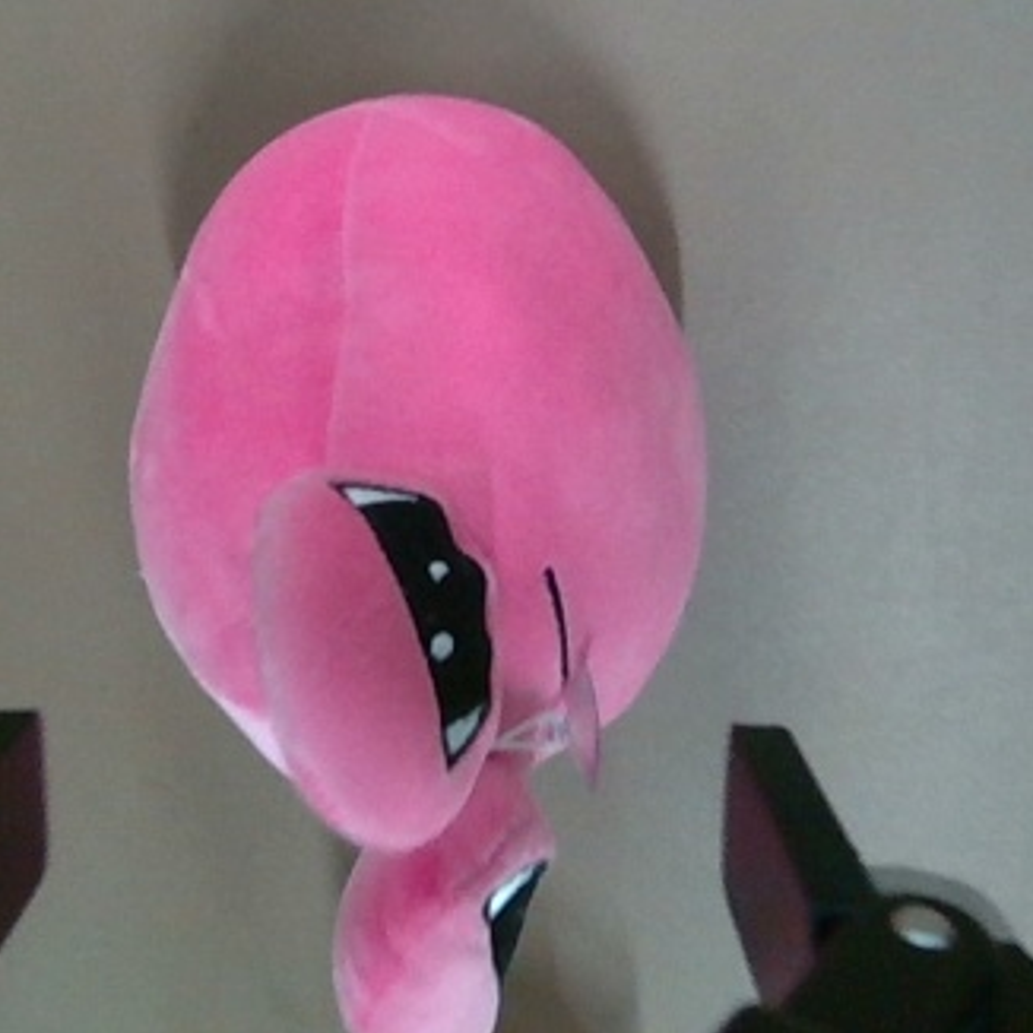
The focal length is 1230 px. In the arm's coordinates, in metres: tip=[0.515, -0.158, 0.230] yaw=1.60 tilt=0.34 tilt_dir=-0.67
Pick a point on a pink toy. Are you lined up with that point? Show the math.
Pink toy: pixel (423, 445)
Where the gripper would land: (437, 677)
Error right in the image: about -0.011 m
Error up in the image: about 0.022 m
Image right, in the arm's axes = (cos(yaw), sin(yaw)) = (cos(1.60), sin(1.60)) = (-0.029, 1.000)
Image up, in the arm's axes = (-sin(yaw), cos(yaw)) = (-1.000, -0.029)
Move = error right * image right + error up * image up = -0.011 * (-0.029, 1.000) + 0.022 * (-1.000, -0.029) = (-0.022, -0.012) m
Target = tip + move = (0.515, -0.158) + (-0.022, -0.012) = (0.493, -0.170) m
Distance to move = sqrt((-0.022)^2 + (-0.012)^2) = 0.025 m
Lined up (within 0.02 m)? 0.025 >= 0.02, so no
